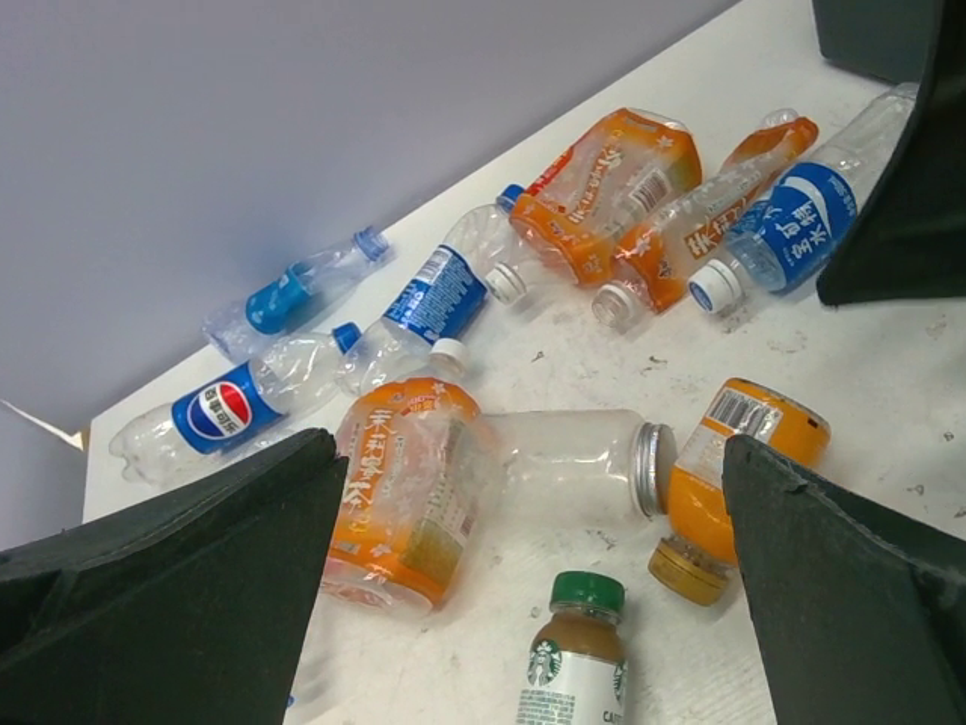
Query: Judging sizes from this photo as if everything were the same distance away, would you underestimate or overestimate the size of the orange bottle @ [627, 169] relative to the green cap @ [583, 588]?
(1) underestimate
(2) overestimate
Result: 1
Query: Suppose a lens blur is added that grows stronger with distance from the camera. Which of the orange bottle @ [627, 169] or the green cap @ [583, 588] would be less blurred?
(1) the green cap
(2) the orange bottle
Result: 1
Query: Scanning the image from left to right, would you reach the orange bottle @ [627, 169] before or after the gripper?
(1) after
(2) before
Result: 1
